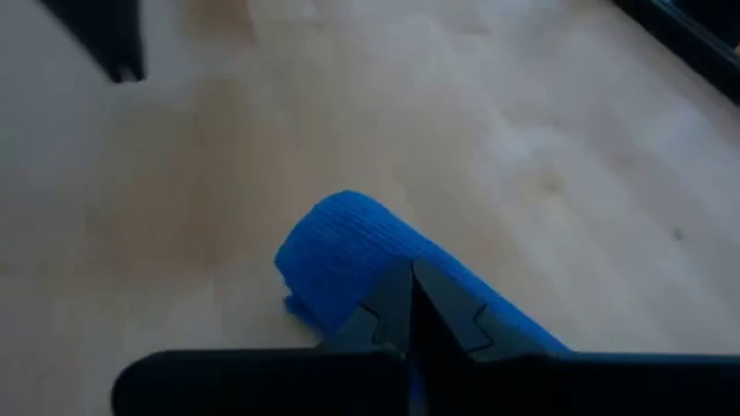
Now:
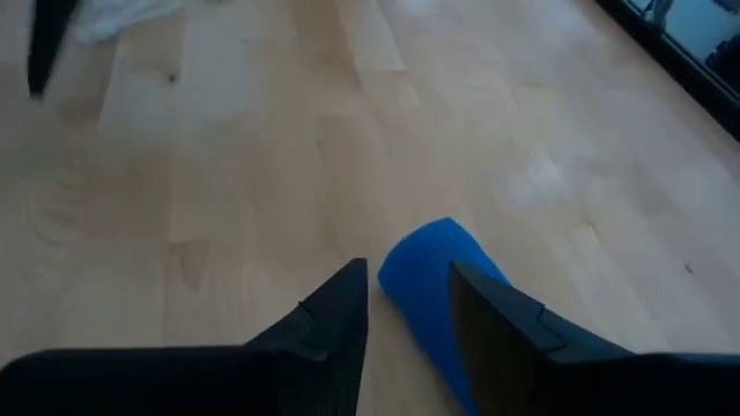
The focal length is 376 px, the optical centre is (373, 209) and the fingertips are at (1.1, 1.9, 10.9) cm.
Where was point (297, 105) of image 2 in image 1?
[166, 65]
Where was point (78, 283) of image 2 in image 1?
out of view
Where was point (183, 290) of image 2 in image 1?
out of view
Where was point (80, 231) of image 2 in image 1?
out of view
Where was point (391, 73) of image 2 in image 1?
[297, 22]
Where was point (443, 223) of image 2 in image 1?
[344, 200]
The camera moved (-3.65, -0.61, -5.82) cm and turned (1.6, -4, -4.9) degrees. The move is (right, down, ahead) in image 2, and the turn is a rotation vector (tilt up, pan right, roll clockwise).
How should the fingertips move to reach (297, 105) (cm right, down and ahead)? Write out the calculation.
In image 1: (166, 65)
Lens distortion: small
Corrected for the turn = (166, 65) rotated by (-1.6, 4, 4.9) degrees = (213, 66)
Disparity in x = 213 − 297 = -84 px
Pixels from centre = 213 − 373 = -160 px
Depth = (focal length × move right − pixels from centre × move ahead) / disparity = (376 × (-3.65) − (-160) × (-5.82)) / (-84) = (-1372.4 − 931.2) / (-84) = -2303.6 / (-84) = 27.4 cm
Right of the camera = (x − centre x) × depth / focal length = (297 − 373) × 27.4 / 376 = -5.5 cm
Down from the camera = (y − centre y) × depth / focal length = (105 − 209) × 27.4 / 376 = -7.6 cm
Offset = (right, down, depth) − fingertips = (-5.5, -7.6, 27.4) − (1.1, 1.9, 10.9) = (-6.6, -9.5, 16.5) cm
Would the fingertips close on that exact spot? no
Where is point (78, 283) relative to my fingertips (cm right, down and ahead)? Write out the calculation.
In image 1: out of view, so can't triangulate
Depth by eye ≈ 17.1 cm
Right of the camera ≈ -13.7 cm
Down from the camera ≈ 3.4 cm
Offset = (right, down, depth) − fingertips = (-13.7, 3.4, 17.1) − (1.1, 1.9, 10.9) = (-14.8, 1.5, 6.2) cm
Would the fingertips close on that exact spot? no
